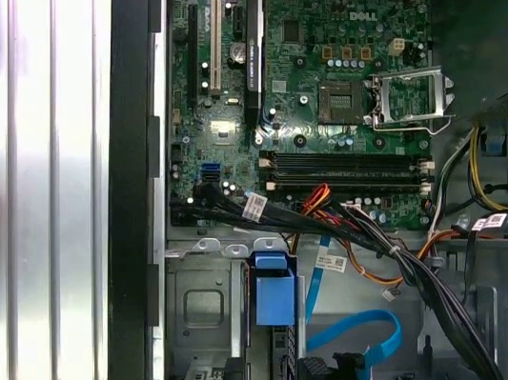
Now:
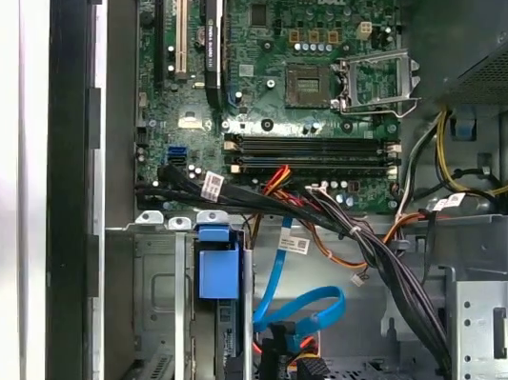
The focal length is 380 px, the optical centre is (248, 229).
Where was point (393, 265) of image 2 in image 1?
[435, 285]
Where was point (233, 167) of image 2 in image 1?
[268, 184]
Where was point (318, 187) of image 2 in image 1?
[353, 204]
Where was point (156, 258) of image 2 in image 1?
[189, 274]
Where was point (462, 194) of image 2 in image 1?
[504, 215]
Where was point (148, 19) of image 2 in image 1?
[181, 35]
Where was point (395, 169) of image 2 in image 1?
[428, 186]
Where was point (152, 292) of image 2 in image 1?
[185, 308]
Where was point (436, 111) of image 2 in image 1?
[468, 127]
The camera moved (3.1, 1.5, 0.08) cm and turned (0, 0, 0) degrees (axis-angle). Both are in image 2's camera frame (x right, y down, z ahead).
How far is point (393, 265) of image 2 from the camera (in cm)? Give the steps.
In image 1: (435, 285)
Lens distortion: small
Corrected for the turn = (435, 285) rotated by (0, 0, 0) degrees = (435, 285)
Disparity in x = 435 - 393 = 42 px
Pixels from centre = 435 - 248 = 187 px
Depth = (focal length * move right - pixels from centre * move ahead) / disparity = (380 * 3.1 - 187 * 0.08) / 42 = (1178 - 14.96) / 42 = 1163.04 / 42 = 27.7 cm
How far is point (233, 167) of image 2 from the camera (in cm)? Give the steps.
In image 1: (268, 184)
Lens distortion: small
Corrected for the turn = (268, 184) rotated by (0, 0, 0) degrees = (268, 184)
Disparity in x = 268 - 233 = 35 px
Pixels from centre = 268 - 248 = 20 px
Depth = (focal length * move right - pixels from centre * move ahead) / disparity = (380 * 3.1 - 20 * 0.08) / 35 = (1178 - 1.6) / 35 = 1176.4 / 35 = 33.6 cm
